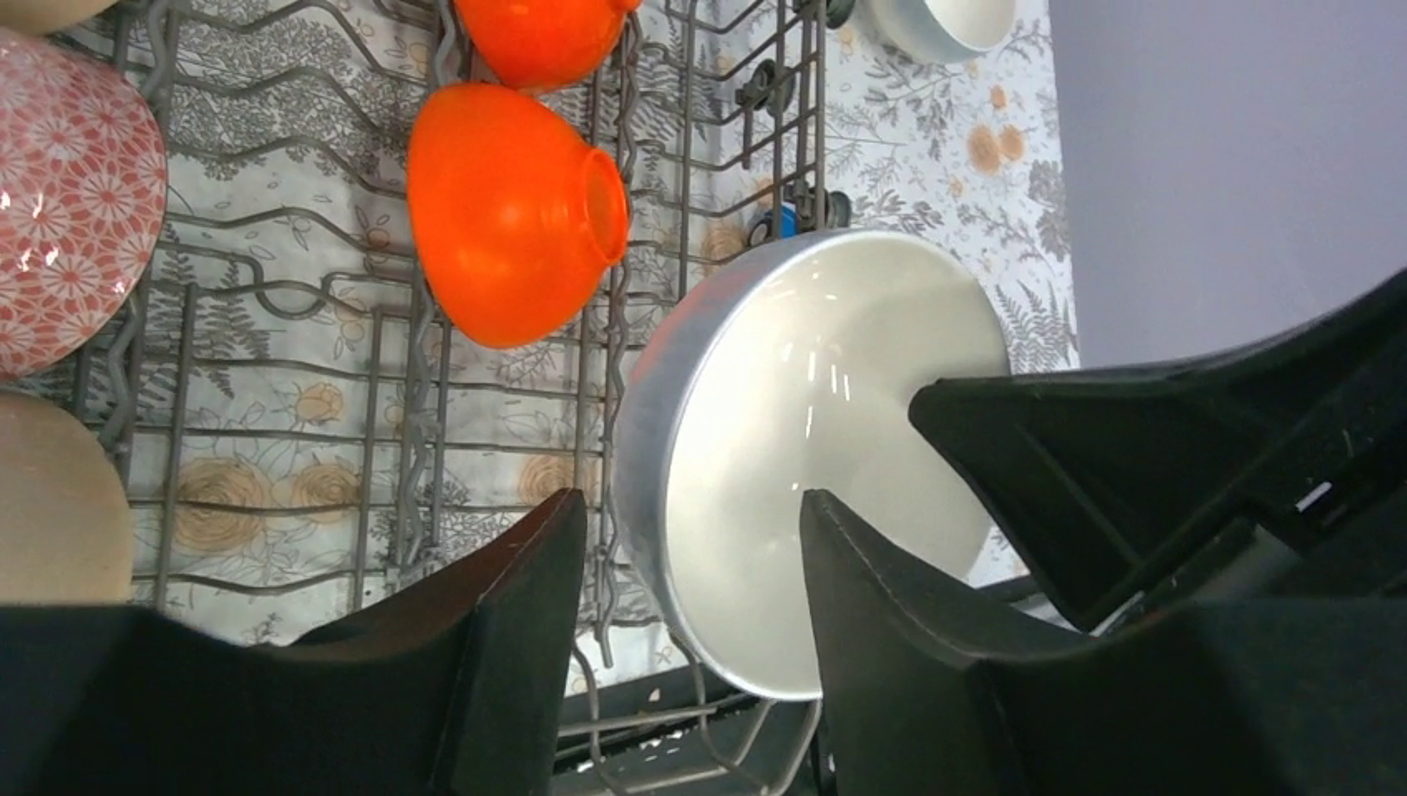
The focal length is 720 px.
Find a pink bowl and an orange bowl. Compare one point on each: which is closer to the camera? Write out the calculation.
Pink bowl: pixel (80, 133), depth ~ 20.5 cm
Orange bowl: pixel (520, 224), depth ~ 27.0 cm
Depths: 20.5 < 27.0
Answer: pink bowl
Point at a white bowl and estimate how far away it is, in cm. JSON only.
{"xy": [788, 360], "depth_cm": 21.5}
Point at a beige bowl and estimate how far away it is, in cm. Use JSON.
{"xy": [65, 514], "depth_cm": 20.4}
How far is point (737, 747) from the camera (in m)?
0.416
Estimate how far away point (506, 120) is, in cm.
27.7
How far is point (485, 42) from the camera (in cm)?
29.9
